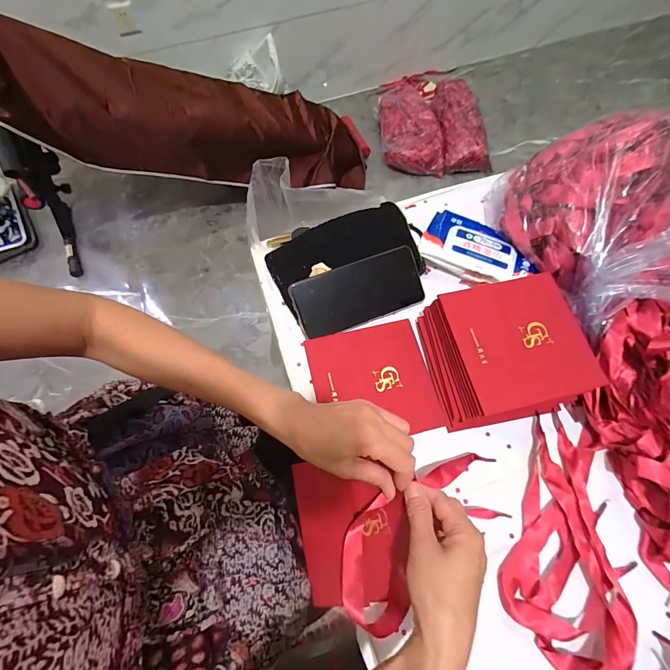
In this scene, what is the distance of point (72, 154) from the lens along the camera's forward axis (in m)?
1.091

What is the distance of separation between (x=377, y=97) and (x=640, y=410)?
1869mm

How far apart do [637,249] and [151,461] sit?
591 mm

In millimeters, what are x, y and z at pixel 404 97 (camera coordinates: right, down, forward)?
(315, -1070, 1571)

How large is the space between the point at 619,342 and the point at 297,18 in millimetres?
1706

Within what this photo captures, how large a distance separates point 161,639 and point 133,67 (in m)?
1.433

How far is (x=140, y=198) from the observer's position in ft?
5.177

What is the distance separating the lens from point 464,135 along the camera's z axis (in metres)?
1.481

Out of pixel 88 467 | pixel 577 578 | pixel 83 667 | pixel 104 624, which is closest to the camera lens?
pixel 83 667

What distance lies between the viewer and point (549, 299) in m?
0.395

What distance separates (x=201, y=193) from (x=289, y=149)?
18.45 inches

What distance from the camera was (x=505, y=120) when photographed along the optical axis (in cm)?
165.6

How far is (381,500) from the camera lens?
347 mm

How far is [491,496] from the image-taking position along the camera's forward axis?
0.380 meters

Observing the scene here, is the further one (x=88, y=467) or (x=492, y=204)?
(x=492, y=204)

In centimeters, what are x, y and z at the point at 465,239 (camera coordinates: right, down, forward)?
(17.9, -13.1, 47.7)

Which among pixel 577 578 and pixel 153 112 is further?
pixel 153 112

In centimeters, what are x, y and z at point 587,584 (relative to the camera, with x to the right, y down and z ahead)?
(25.4, 25.0, 35.0)

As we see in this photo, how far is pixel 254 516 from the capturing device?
454 mm

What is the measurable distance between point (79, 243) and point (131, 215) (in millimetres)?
242

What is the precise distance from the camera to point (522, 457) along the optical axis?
39.2 centimetres

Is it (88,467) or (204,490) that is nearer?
(88,467)

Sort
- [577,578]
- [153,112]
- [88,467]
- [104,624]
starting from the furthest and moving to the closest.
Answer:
[153,112], [577,578], [88,467], [104,624]
